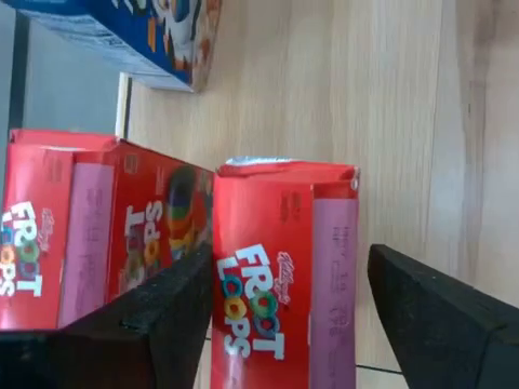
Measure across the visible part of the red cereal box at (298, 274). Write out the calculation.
Physical span ≈ 3.6 cm
Endpoints: (215, 273), (355, 275)
Span in pixels = √((355 - 215)² + (275 - 273)²) = 140 px
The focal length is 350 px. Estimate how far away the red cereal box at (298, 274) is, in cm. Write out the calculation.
Distance from the camera = focal length · physical span / span in pixels = 350 · 3.6 / 140 = 9.0 cm
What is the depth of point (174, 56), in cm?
18.7
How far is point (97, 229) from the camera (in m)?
0.106
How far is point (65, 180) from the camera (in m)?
0.104
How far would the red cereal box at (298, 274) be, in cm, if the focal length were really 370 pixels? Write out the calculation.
Distance from the camera = focal length · physical span / span in pixels = 370 · 3.6 / 140 = 9.5 cm
